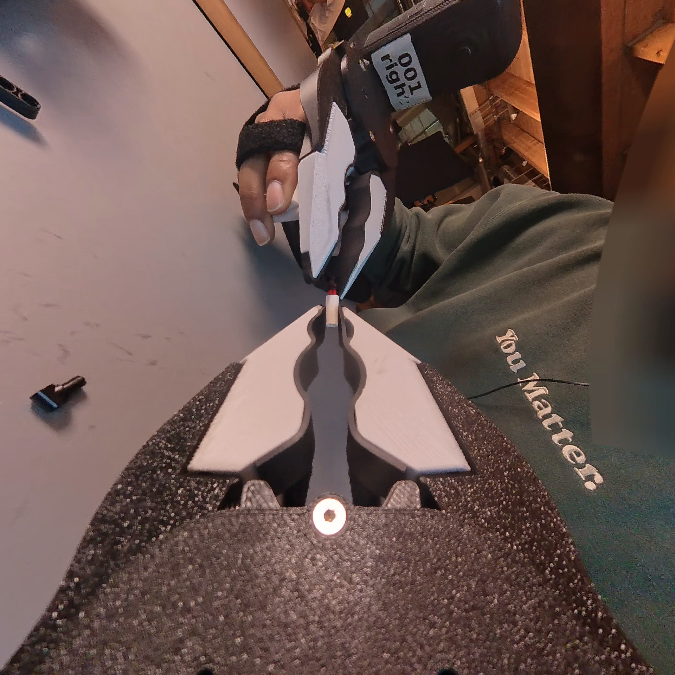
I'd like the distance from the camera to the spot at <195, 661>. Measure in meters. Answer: 0.037m.
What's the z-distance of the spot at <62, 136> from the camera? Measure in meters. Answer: 0.155m.
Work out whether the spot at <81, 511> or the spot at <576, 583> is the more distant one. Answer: The spot at <81, 511>.
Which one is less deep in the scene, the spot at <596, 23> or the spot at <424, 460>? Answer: The spot at <424, 460>.
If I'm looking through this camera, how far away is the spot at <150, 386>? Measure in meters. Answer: 0.136m.
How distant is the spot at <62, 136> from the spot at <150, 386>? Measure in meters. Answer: 0.148m.
